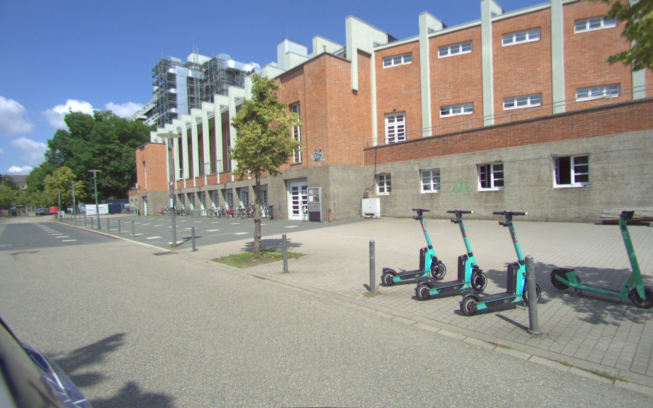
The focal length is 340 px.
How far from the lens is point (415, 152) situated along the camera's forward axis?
1770cm

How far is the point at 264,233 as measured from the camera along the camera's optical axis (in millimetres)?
14226

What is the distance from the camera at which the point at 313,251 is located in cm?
915

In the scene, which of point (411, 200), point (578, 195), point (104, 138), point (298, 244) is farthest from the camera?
point (104, 138)

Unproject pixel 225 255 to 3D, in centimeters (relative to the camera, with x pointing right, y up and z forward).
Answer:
(-265, -141, 937)

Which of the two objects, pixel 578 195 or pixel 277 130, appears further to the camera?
pixel 578 195

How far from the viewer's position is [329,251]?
29.9 ft

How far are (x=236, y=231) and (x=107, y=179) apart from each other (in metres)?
61.1

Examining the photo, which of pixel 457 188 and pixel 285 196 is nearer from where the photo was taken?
pixel 457 188

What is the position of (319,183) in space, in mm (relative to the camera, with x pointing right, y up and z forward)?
(-120, 1035, 18908)

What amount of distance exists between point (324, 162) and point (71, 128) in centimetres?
6744

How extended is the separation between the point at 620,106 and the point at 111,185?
2879 inches

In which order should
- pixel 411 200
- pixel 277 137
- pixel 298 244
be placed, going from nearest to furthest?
pixel 277 137 < pixel 298 244 < pixel 411 200

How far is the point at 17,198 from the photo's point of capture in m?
76.0

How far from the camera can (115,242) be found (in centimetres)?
1400

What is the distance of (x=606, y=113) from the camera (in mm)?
11960

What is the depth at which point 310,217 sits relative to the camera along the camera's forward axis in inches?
770

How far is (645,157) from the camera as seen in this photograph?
1129cm

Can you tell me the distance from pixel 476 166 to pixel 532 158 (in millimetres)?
2270

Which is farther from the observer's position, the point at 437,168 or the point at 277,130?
the point at 437,168

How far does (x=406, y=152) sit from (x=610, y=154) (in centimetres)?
835

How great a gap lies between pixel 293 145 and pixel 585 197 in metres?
11.2

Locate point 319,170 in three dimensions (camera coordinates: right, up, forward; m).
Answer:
(-0.13, 1.76, 18.88)
